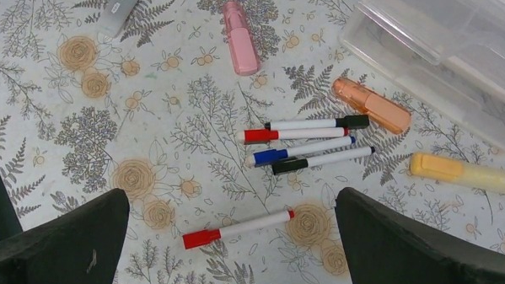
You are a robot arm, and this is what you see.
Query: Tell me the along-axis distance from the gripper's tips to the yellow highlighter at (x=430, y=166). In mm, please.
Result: Around 133 mm forward.
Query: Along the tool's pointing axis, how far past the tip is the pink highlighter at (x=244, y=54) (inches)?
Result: 9.2 in more.
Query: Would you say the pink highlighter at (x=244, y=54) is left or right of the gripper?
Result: right
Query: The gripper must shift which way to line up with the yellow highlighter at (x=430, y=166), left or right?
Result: Hmm, right.
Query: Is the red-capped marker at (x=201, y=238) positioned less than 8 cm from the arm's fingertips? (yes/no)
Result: No.
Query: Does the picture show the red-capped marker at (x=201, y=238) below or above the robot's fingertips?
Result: In the picture, the red-capped marker at (x=201, y=238) is below the robot's fingertips.
